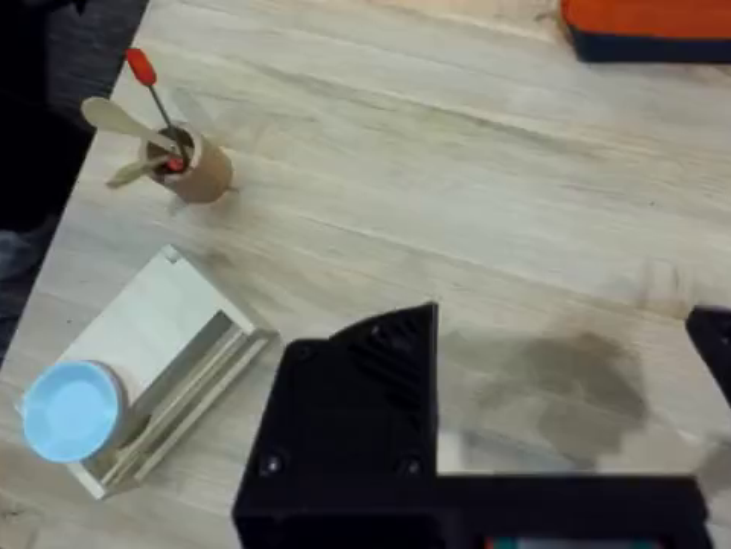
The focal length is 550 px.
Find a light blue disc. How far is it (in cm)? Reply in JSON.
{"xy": [70, 410], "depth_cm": 43.5}
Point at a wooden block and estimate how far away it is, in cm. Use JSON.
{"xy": [163, 366], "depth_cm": 45.4}
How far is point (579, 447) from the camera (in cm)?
46.9
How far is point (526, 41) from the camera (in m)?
0.544
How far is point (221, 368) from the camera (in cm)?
47.4
